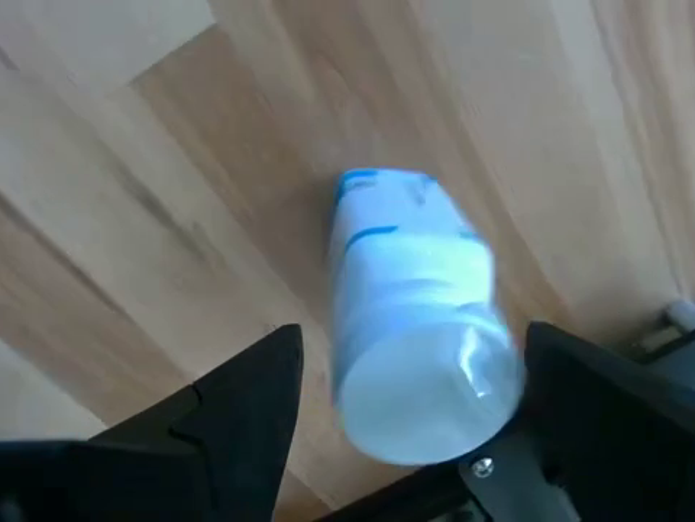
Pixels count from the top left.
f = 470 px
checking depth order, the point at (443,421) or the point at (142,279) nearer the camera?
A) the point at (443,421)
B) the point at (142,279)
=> A
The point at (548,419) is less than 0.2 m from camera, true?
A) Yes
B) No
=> A
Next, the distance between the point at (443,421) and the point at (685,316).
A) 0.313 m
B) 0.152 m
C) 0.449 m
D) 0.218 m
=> B
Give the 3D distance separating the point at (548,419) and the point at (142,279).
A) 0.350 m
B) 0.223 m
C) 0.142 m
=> C
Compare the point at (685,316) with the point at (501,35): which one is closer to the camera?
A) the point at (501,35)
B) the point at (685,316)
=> A
